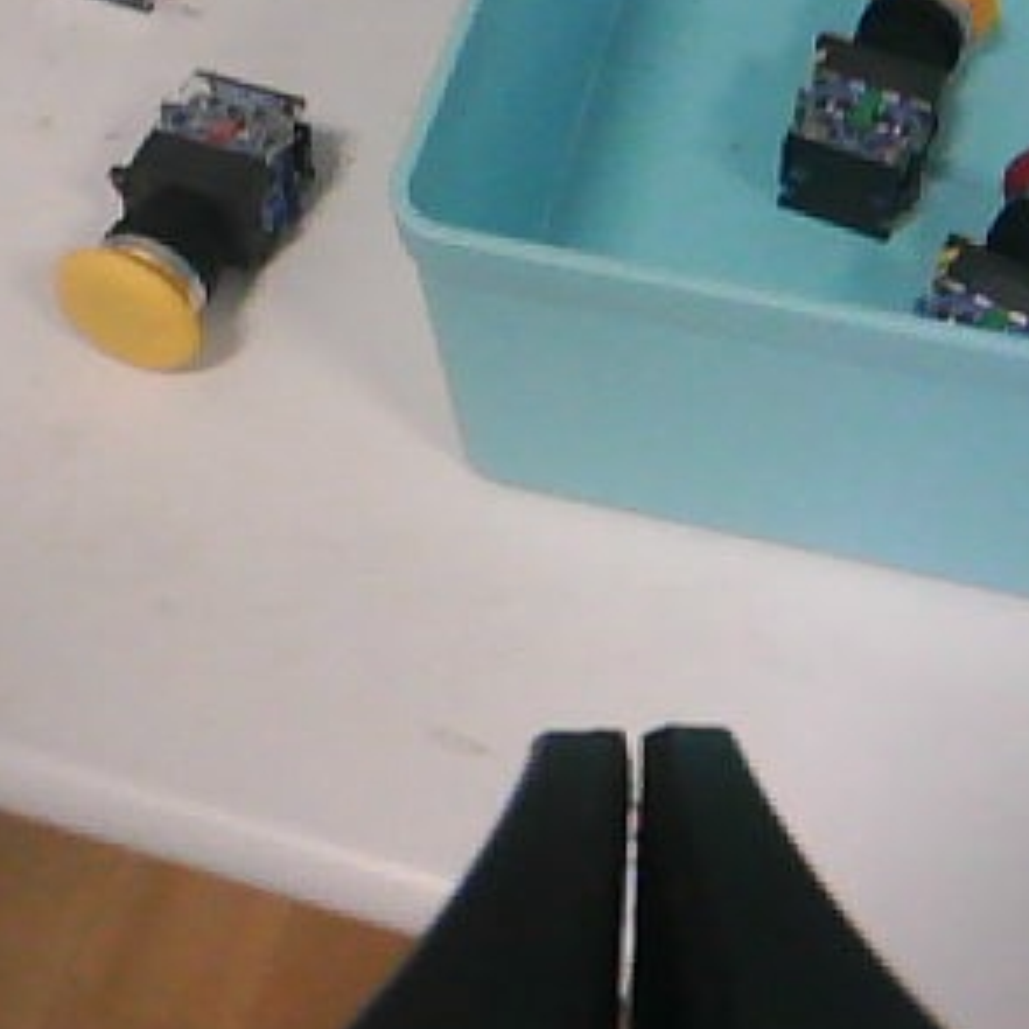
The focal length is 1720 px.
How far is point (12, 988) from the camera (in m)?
1.08
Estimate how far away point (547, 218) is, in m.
0.47
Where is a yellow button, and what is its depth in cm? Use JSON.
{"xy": [127, 302], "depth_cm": 42.1}
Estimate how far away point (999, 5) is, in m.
0.52
